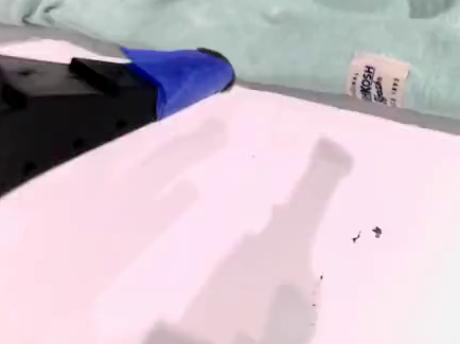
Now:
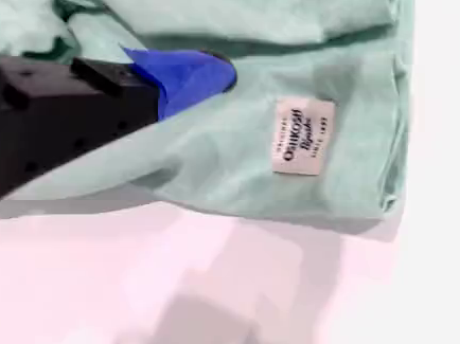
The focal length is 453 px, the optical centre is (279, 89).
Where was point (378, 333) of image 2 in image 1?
out of view
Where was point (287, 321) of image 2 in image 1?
[421, 131]
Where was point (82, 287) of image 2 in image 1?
[206, 134]
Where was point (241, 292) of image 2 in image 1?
[373, 118]
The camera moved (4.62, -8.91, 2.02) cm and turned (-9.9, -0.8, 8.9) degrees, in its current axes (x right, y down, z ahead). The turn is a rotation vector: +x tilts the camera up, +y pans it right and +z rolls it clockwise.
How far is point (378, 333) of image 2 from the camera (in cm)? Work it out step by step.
In image 1: out of view, so can't triangulate
Estimated depth ≈ 11.6 cm
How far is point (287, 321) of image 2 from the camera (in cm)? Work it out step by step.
In image 1: (421, 131)
Lens distortion: too large to triangulate
Estimated depth ≈ 12.9 cm
